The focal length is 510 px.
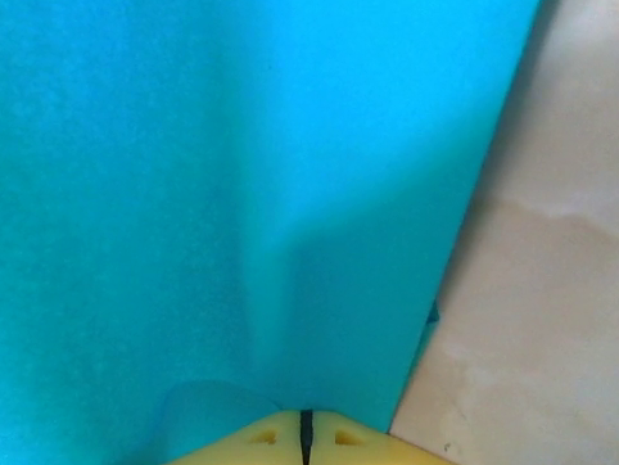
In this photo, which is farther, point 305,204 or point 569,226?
point 305,204

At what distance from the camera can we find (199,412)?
85mm

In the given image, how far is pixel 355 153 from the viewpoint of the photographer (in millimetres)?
63

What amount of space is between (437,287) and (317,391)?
0.03 metres

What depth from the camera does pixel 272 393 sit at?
8.7cm

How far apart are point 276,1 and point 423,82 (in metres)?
0.02

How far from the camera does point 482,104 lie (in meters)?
0.05

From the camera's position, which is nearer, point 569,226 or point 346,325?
point 569,226

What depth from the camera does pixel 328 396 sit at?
83 mm

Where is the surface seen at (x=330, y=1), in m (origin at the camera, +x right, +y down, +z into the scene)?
(0.002, -0.026, 0.057)

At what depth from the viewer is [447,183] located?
2.28 inches

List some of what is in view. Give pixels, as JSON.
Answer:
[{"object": "paper", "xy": [177, 154]}]

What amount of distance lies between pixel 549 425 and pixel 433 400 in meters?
0.02

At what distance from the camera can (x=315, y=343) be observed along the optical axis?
7.9 centimetres

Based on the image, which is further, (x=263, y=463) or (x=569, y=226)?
(x=263, y=463)

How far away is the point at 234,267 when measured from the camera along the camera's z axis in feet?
0.25

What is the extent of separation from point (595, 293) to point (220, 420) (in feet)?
0.21

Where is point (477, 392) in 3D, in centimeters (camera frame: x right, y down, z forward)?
(2.1, 2.0, 6.4)
